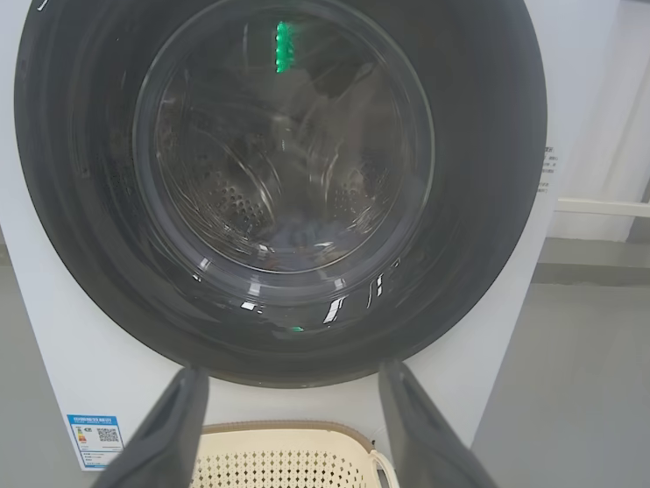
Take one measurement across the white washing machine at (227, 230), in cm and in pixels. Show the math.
True size ≈ 55.4 cm
Edges: (3, 230), (545, 230)
Apparent size = 545 − 3 = 542 px
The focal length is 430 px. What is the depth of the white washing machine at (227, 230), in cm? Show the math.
Distance = focal length × true size / apparent size = 430 × 55.4 / 542 = 44.0 cm
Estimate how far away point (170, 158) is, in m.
0.421
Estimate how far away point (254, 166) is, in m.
0.440
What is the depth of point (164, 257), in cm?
44.0
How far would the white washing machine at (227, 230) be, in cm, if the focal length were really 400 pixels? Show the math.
Distance = focal length × true size / apparent size = 400 × 55.4 / 542 = 40.9 cm
